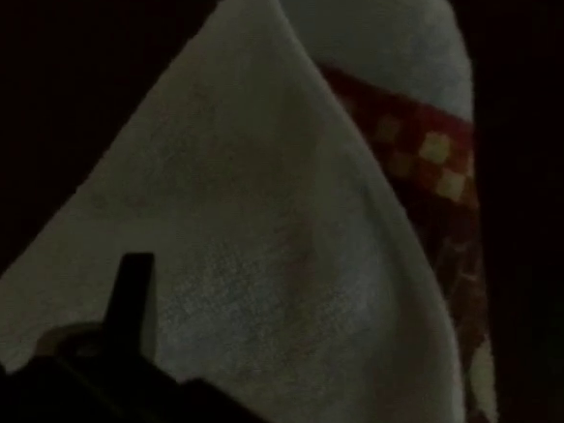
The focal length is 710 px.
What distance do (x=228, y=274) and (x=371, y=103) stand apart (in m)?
0.061

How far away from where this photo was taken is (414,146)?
18.8 cm

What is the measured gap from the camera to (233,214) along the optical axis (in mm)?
198

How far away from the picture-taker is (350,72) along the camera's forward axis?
0.616ft

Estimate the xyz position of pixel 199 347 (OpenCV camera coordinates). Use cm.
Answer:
(-2.4, 3.9, 20.5)

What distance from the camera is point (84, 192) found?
0.210 m

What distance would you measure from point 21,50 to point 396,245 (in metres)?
0.129

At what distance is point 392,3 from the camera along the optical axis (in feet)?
0.591

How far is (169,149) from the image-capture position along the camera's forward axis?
0.196 m

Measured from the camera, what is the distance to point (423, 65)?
7.23 inches

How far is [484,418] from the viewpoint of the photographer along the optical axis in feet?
0.656

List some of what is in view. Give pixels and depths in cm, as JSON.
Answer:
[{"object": "towel", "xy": [235, 218], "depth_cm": 19.8}]

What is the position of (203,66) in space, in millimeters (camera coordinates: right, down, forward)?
(-21, -39, 186)

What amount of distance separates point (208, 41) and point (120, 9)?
0.039 m

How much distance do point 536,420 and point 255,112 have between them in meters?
0.114

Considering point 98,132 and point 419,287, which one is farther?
point 98,132

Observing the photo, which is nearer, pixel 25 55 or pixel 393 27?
pixel 393 27

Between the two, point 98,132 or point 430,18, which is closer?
point 430,18
